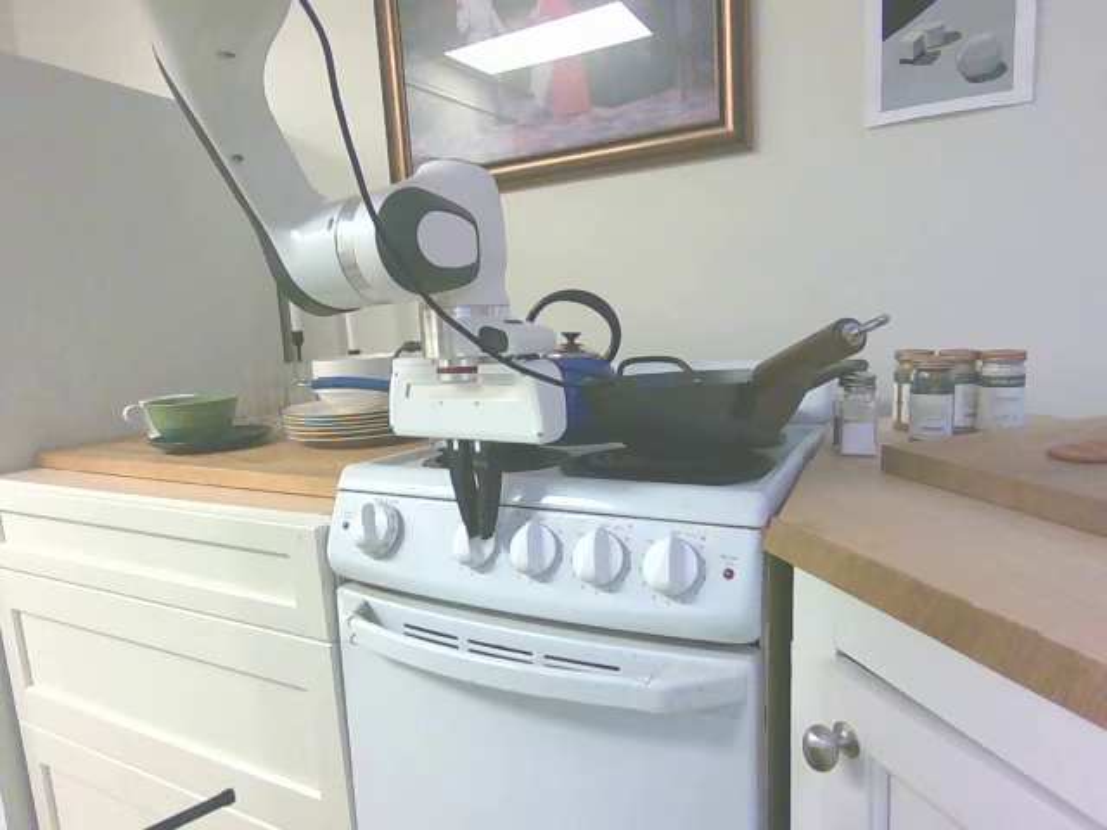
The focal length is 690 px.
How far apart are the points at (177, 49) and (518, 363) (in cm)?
32.7
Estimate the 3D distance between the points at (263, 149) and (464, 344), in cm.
22.3
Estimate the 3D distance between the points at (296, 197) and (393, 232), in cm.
12.5
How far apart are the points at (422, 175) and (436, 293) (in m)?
0.107
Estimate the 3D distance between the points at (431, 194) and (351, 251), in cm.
7.8
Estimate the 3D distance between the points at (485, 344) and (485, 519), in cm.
17.4
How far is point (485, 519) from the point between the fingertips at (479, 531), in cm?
2.0
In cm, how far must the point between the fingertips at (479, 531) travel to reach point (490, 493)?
4.3
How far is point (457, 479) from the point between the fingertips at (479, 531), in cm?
5.6
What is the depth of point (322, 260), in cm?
55.9
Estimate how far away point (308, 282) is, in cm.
58.0
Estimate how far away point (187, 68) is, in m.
0.470
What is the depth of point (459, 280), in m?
0.576
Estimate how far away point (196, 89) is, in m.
0.487
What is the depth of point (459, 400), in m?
0.650
